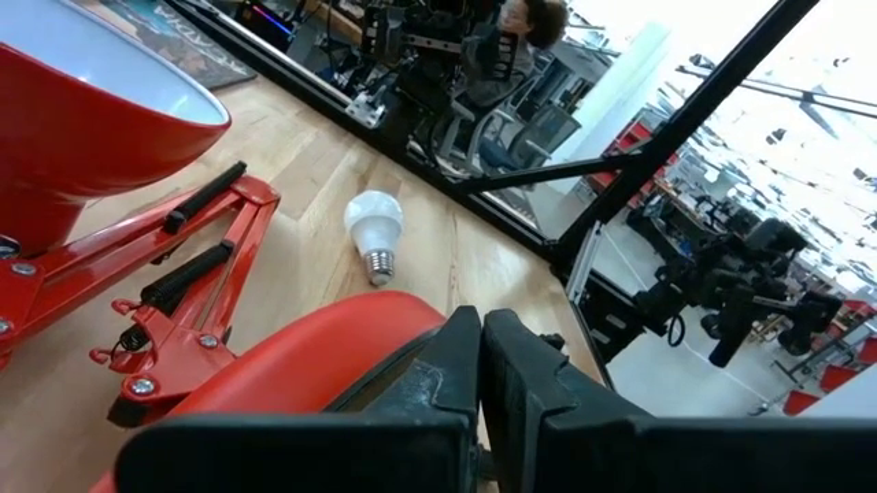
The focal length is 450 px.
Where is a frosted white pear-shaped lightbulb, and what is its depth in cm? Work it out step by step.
Pixel: (373, 212)
Opposite edges: (356, 246), (402, 225)
Size in pixels = √((402 − 356)² + (246 − 225)²) = 51 px
Physical size ≈ 5.1 cm
Depth = focal length × physical size ÷ size in pixels = 450 × 5.1 ÷ 51 = 45.0 cm
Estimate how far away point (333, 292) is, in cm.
36.3
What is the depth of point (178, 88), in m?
0.218
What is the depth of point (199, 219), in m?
0.288
